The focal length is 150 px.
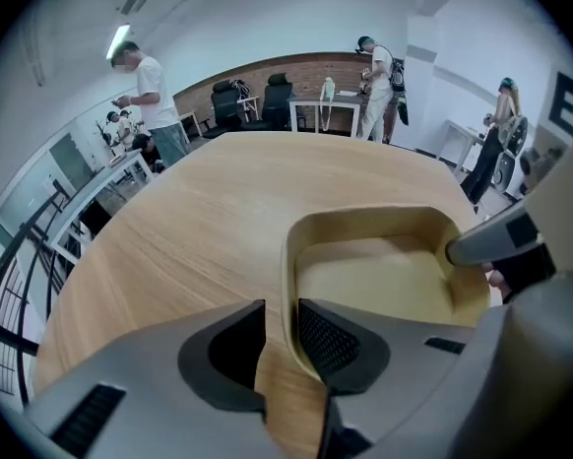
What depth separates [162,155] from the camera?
3.010 ft

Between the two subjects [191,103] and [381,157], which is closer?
[381,157]

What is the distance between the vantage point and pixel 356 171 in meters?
0.257

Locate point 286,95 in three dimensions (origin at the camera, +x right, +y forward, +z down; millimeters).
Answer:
(14, 1485, -1699)

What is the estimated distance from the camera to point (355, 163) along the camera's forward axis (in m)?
0.276

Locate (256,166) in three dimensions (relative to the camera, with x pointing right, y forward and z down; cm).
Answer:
(-6.3, 29.3, -13.1)

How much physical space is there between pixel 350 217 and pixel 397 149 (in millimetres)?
385

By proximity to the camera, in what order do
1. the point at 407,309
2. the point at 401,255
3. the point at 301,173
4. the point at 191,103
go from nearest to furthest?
the point at 407,309, the point at 401,255, the point at 301,173, the point at 191,103

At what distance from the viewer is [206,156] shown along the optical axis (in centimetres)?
37.3

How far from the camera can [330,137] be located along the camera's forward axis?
38.4 cm

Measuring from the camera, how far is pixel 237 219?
202 mm

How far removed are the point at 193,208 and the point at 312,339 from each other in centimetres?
25.1

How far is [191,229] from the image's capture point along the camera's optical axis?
0.197 m

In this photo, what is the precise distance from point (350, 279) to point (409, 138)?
2.982 meters

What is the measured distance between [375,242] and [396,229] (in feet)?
0.093

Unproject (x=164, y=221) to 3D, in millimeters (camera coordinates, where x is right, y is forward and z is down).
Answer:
(-211, 214, -14)

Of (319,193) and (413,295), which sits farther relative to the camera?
(319,193)

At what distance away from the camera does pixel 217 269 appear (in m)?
0.155

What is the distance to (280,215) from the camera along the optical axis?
20.0 cm

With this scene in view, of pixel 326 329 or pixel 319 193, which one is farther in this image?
pixel 319 193

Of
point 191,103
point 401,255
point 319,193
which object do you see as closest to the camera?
point 401,255

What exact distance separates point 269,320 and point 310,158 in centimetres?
30.4

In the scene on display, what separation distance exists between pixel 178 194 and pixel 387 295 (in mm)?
373
